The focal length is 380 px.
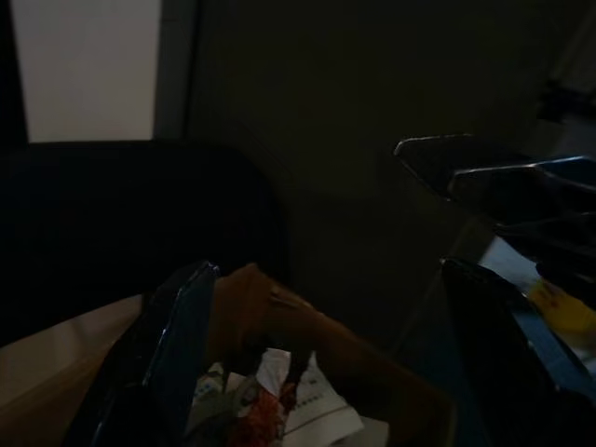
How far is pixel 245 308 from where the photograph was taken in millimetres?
530

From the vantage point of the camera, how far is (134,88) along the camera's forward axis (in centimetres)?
44.0

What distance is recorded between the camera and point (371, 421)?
16.49 inches

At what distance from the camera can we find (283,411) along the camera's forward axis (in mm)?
394

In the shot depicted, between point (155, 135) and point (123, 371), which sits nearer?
point (123, 371)

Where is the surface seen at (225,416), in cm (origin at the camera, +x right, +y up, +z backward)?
(-8.2, -20.8, -40.1)

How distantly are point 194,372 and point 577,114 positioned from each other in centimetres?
61.8

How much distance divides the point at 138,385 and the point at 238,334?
0.50 meters

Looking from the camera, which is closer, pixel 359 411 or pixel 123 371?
pixel 123 371

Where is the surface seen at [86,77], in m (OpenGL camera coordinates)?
(-0.250, 0.166, -0.434)

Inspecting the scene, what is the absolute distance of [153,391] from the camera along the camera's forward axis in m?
0.07

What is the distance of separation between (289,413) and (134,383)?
375mm

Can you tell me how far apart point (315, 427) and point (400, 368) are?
0.427ft

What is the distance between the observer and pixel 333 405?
0.41 metres

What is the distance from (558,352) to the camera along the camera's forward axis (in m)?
0.07

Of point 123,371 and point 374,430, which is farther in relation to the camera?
point 374,430

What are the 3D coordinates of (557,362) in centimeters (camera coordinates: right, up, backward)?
(4.6, -2.5, -6.8)

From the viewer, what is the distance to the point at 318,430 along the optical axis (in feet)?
1.25

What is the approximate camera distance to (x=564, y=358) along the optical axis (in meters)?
0.07

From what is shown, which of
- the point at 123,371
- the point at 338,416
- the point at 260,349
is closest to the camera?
the point at 123,371

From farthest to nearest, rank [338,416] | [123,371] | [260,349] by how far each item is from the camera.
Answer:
[260,349] → [338,416] → [123,371]

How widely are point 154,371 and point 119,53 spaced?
1.483 ft
